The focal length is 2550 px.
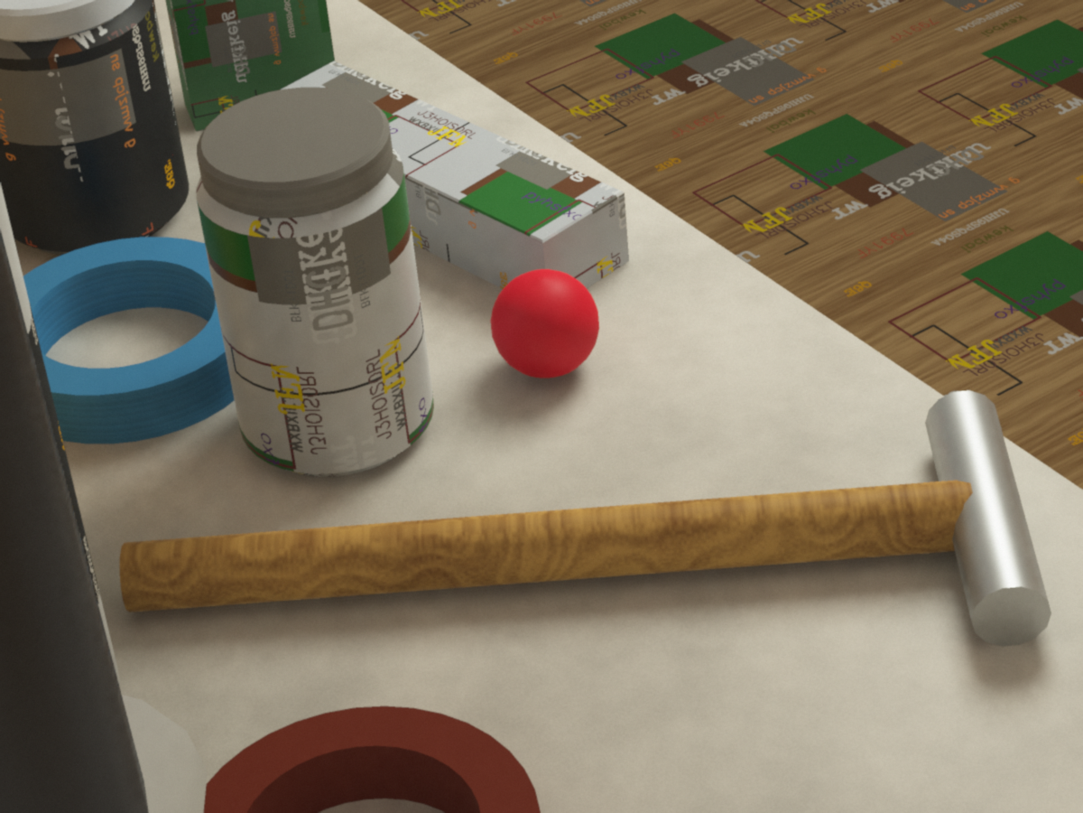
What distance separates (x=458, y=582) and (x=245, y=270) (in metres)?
0.135

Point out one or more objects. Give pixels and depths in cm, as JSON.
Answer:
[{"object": "hammer", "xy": [645, 540], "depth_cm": 89.5}]

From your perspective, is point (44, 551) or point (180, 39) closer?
point (44, 551)

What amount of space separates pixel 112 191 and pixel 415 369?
20.1 centimetres

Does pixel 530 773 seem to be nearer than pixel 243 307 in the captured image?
Yes

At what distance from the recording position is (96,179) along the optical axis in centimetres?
108.3

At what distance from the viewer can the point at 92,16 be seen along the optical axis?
1047mm

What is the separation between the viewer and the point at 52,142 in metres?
1.070

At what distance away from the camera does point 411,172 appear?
107.6 centimetres

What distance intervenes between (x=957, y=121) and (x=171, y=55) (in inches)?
51.12

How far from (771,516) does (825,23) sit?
1752mm

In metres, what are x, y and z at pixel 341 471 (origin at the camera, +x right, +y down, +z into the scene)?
(-0.075, 0.024, 0.963)

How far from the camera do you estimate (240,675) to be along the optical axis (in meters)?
0.887

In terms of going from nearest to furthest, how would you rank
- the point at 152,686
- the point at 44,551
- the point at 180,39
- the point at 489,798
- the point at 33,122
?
the point at 44,551 < the point at 489,798 < the point at 152,686 < the point at 33,122 < the point at 180,39

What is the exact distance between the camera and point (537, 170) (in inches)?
42.11

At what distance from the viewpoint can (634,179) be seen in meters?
2.374

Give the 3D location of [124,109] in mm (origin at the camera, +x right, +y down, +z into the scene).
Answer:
(-175, -125, 1073)

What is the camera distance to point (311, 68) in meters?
1.187
